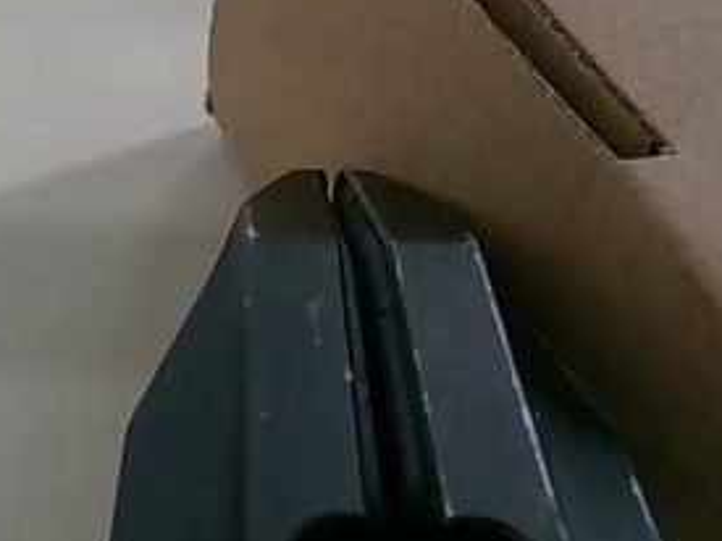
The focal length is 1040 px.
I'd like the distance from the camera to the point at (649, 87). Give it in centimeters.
~7.7cm
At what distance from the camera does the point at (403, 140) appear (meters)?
~0.095m
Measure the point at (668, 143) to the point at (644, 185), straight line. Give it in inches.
~0.2in
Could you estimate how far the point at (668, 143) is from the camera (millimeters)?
~74mm
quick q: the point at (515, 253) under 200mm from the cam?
Yes
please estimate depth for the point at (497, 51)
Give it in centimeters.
~7.9cm
